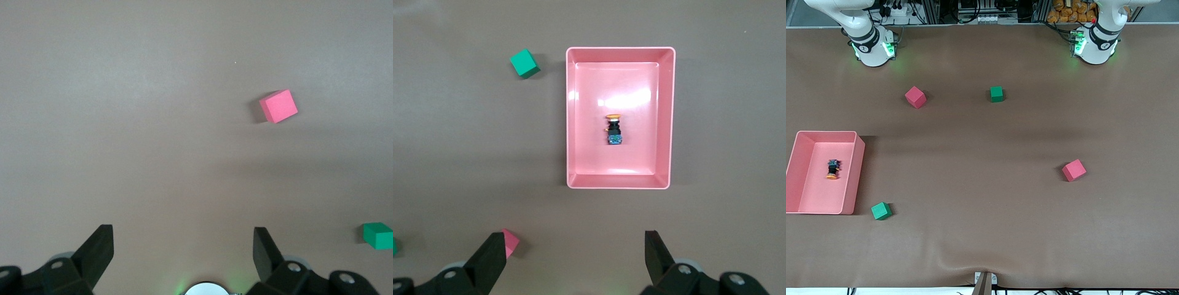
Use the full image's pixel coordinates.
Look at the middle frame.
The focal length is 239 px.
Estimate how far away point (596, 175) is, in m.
0.653
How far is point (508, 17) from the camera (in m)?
0.607
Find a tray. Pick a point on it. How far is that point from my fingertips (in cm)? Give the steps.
Where the fingertips would meet: pixel (575, 234), depth: about 16.4 cm
Tray: pixel (620, 51), depth: about 54.9 cm
Forward = object depth - fingertip depth = 54.9 - 16.4 = 38.5 cm
Right of the fingertips: about 7.9 cm
Down from the fingertips: about -28.3 cm
Distance = sqrt(forward^2 + right^2 + down^2) = sqrt(38.5^2 + 7.9^2 + (-28.3)^2) = 48.4 cm
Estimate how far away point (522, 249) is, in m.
0.695
